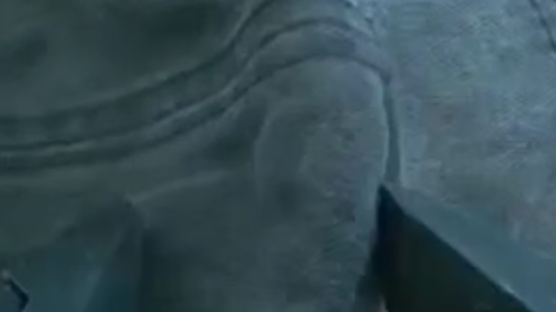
The depth at the point at (495, 101) is 12.4 centimetres.
Along the camera's viewing axis, the point at (99, 197) is 10.4 centimetres out.
The point at (93, 69) sits 10.7 centimetres from the camera.
The point at (232, 1) is at a depth of 10.3 centimetres.
From the look of it, the point at (35, 116) is 10.6 centimetres from the camera.
From the look of it, the point at (244, 9) is 10.2 centimetres from the camera.
